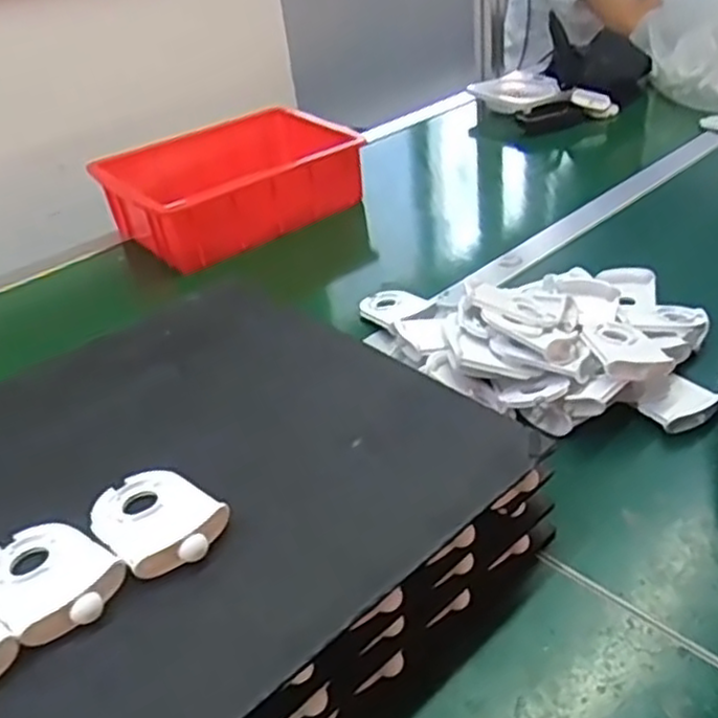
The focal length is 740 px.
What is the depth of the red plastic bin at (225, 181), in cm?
94.4
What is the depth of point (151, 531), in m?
0.423
